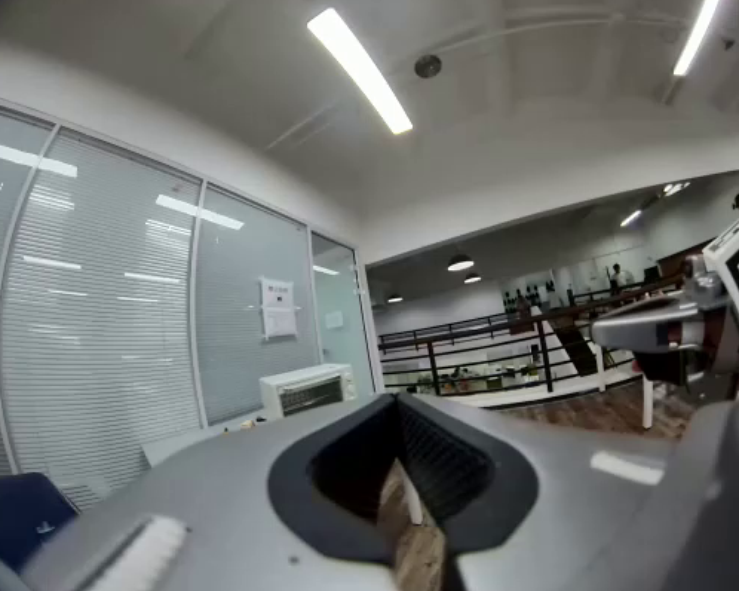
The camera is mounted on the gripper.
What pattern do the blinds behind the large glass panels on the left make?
They make a pattern of thin horizontal stripes.
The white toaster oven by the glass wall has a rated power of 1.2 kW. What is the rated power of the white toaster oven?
The white toaster oven is rated at 1.2 kW.
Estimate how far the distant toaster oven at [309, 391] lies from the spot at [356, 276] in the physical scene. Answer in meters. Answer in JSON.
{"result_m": 2.07}
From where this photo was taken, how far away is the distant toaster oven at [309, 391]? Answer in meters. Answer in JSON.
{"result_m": 0.99}
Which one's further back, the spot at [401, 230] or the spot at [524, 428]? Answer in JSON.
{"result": "spot at [401, 230]"}
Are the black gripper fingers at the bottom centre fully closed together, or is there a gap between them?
There is a gap between them
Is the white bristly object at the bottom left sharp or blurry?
Blurry
